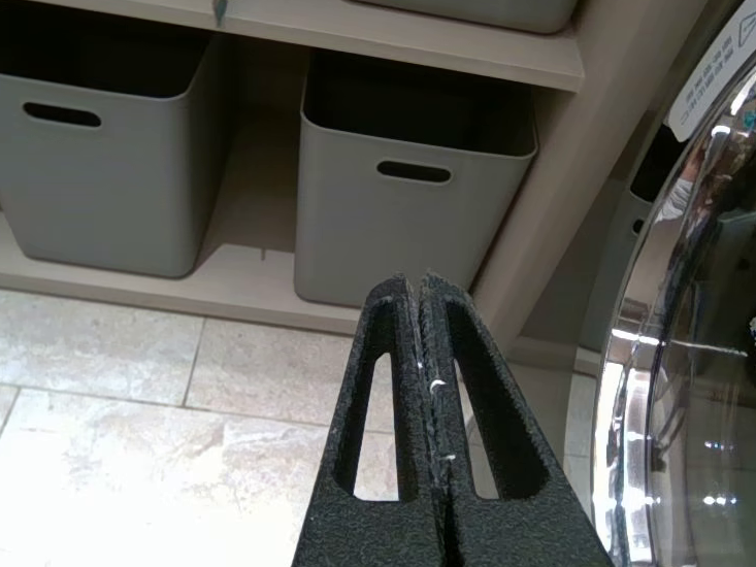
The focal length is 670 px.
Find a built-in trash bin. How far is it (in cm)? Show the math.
Position in the image: (373, 196)
Edge pixels: (300, 172), (507, 206)
Apparent size = √((507 − 300)² + (206 − 172)²) = 210 px
Real size ≈ 23.6 cm
Distance = focal length × real size / apparent size = 670 × 23.6 / 210 = 75.3 cm
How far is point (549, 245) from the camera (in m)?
0.716
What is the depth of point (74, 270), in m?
0.903
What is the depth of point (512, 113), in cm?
80.5
